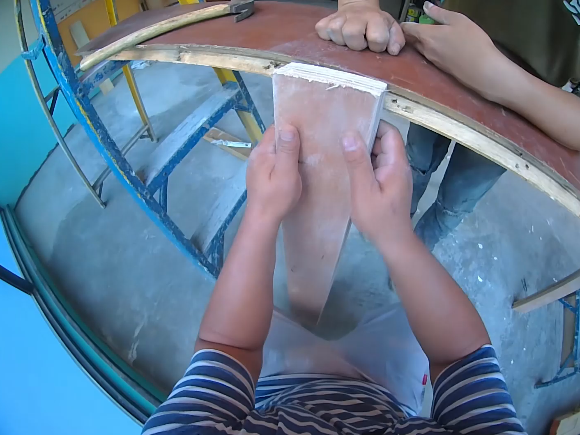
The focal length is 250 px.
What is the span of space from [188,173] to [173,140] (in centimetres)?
70.4

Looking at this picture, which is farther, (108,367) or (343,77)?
(108,367)

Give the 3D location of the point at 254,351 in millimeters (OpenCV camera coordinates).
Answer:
(-60, 212, 356)

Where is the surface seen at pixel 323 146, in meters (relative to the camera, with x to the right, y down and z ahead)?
(0.034, -0.073, 0.251)

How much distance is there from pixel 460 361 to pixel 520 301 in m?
1.129

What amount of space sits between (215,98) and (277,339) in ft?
2.327

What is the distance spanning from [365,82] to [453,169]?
538 mm

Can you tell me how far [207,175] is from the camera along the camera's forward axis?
1.222 metres

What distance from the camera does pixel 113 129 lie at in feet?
4.799

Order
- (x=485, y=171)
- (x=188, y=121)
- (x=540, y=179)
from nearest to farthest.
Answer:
(x=540, y=179) < (x=485, y=171) < (x=188, y=121)

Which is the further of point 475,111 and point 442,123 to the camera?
point 442,123

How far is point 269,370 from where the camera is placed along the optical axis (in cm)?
49.7

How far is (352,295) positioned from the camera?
94.4cm

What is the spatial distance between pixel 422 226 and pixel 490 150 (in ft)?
2.188

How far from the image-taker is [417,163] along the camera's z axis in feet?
2.326

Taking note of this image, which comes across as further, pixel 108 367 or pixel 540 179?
pixel 108 367

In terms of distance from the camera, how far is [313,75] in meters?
0.202

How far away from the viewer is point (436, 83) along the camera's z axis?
0.691 ft

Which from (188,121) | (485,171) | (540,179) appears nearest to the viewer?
(540,179)

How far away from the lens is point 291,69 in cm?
21.2

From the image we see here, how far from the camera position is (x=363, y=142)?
0.218m

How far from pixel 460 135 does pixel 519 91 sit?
93 millimetres

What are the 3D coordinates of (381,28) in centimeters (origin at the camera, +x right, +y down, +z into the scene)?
(9.7, -21.0, 20.6)
